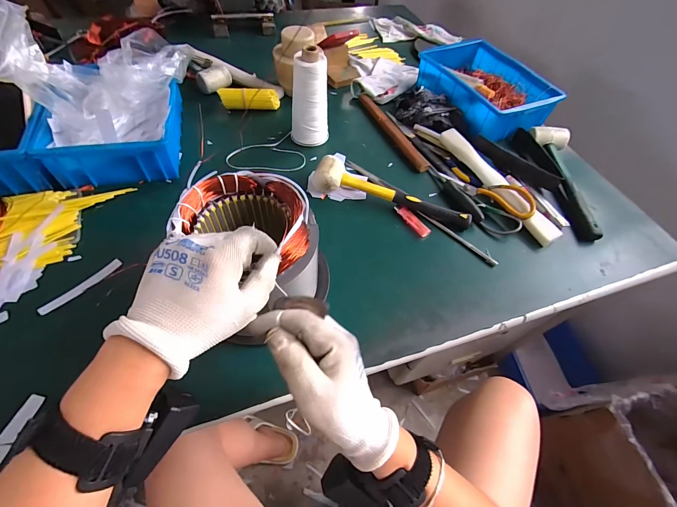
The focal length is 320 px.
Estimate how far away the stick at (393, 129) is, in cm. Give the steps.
Endpoints: (359, 95), (425, 171)
True size ≈ 22.4 cm
Apparent size = √((425 − 359)² + (171 − 95)²) = 101 px
Distance = focal length × true size / apparent size = 320 × 22.4 / 101 = 71.0 cm
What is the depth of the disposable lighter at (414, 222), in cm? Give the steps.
Endpoints: (395, 206), (427, 236)
True size ≈ 7.7 cm
Apparent size = √((427 − 395)² + (236 − 206)²) = 44 px
Distance = focal length × true size / apparent size = 320 × 7.7 / 44 = 56.0 cm
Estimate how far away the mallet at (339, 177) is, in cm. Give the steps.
Endpoints: (312, 172), (470, 214)
True size ≈ 29.0 cm
Apparent size = √((470 − 312)² + (214 − 172)²) = 163 px
Distance = focal length × true size / apparent size = 320 × 29.0 / 163 = 56.9 cm
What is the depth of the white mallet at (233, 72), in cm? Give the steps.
Endpoints: (193, 55), (283, 95)
True size ≈ 23.5 cm
Apparent size = √((283 − 193)² + (95 − 55)²) = 98 px
Distance = focal length × true size / apparent size = 320 × 23.5 / 98 = 76.7 cm
